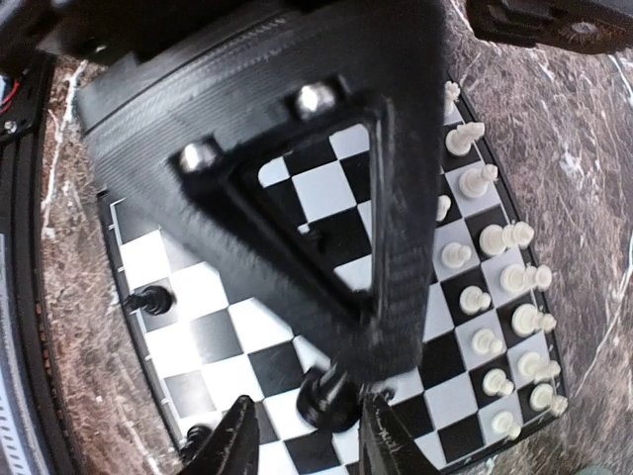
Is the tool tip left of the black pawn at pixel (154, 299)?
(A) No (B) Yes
(A)
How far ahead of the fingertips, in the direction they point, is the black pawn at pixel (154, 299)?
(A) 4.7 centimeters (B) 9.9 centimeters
(B)
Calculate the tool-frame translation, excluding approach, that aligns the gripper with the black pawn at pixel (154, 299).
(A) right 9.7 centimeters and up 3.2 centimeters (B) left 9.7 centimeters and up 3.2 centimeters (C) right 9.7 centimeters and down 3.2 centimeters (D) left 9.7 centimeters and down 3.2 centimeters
(D)
